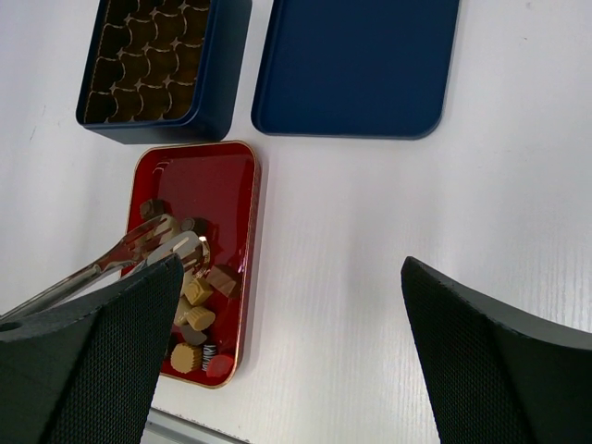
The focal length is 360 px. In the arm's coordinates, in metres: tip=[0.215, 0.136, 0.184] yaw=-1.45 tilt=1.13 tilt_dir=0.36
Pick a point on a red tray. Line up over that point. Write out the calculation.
Red tray: at (208, 180)
Going straight down, the gripper lands at: (385, 280)
Error right in the picture: about -0.184 m
Error up in the picture: about 0.108 m
Picture right, in the arm's axes = (cos(yaw), sin(yaw)) = (cos(-1.45), sin(-1.45)) = (0.121, -0.993)
Picture up, in the arm's axes = (-sin(yaw), cos(yaw)) = (0.993, 0.121)
Move = error right * picture right + error up * picture up = -0.184 * (0.121, -0.993) + 0.108 * (0.993, 0.121) = (0.085, 0.196) m
Goal = tip + move = (0.215, 0.136) + (0.085, 0.196) = (0.300, 0.332) m
Distance to move = sqrt(0.085^2 + 0.196^2) = 0.214 m
Already lined up (within 0.02 m)? 0.214 >= 0.02, so no
